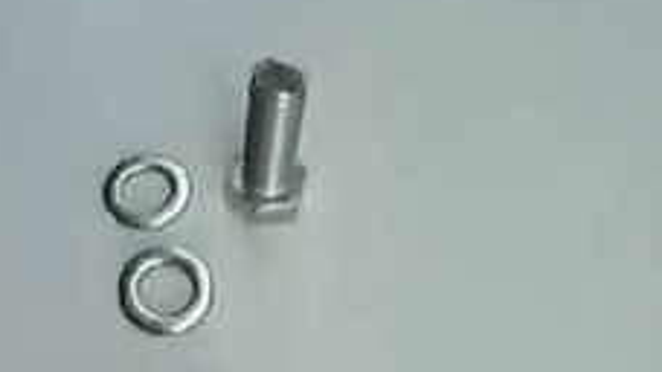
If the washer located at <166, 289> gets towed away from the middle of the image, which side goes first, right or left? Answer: Left.
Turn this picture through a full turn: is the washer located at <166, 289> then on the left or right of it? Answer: Left.
